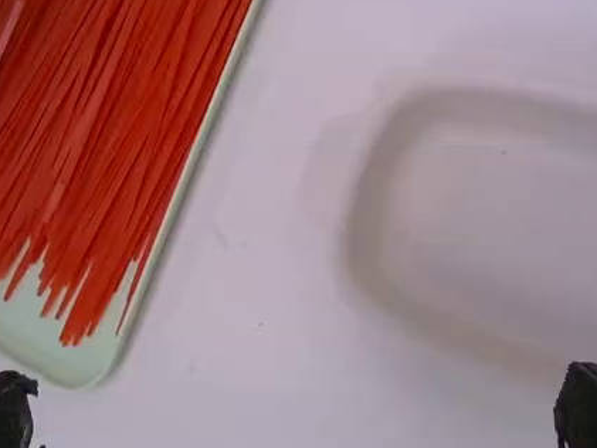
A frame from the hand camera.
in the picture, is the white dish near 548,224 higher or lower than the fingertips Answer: higher
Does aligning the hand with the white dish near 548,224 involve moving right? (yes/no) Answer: yes
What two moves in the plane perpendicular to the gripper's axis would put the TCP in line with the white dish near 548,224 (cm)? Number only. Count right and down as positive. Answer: (13.5, 7.2)
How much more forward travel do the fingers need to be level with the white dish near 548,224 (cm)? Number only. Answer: 19.2
